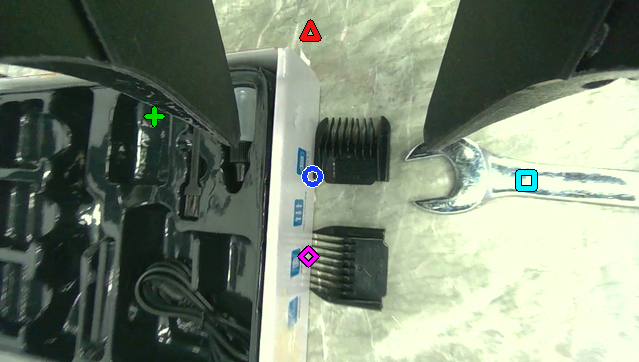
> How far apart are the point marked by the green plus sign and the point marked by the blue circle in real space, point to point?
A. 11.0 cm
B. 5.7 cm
A.
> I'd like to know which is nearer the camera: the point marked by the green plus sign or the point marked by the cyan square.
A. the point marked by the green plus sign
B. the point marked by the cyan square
B.
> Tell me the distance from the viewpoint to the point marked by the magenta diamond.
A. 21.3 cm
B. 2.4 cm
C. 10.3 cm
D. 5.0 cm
A.
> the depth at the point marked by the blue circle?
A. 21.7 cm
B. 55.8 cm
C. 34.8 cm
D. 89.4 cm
A.
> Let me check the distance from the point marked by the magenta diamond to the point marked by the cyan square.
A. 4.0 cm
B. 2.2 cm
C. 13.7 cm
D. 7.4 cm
C.
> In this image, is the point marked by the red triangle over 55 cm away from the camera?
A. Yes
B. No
B.
